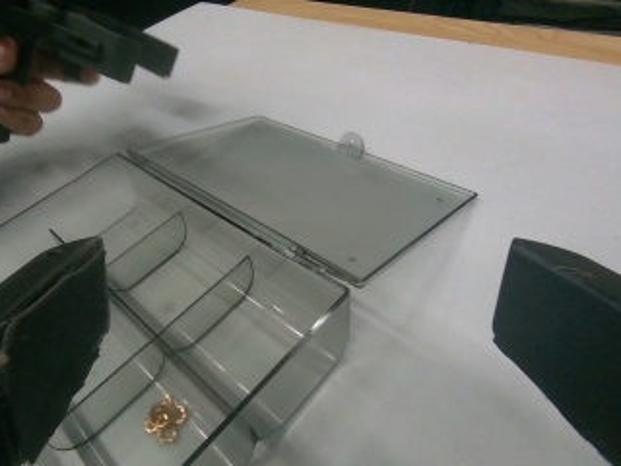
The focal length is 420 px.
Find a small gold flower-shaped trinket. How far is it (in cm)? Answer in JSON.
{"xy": [163, 416], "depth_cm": 18.6}
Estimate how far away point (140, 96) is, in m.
0.430
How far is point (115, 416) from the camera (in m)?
0.190
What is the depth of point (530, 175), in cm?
25.2
